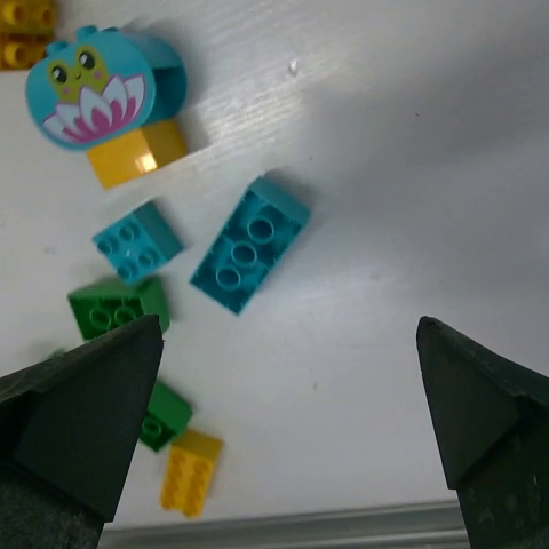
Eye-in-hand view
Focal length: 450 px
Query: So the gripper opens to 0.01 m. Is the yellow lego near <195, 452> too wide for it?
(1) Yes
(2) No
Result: (1) Yes
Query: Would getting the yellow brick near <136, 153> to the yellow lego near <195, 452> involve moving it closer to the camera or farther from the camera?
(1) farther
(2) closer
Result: (1) farther
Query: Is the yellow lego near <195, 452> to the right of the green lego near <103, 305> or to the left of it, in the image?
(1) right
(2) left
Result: (1) right
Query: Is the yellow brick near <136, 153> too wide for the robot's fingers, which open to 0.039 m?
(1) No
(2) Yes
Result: (1) No
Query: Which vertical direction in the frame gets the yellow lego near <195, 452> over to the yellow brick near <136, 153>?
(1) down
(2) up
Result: (2) up
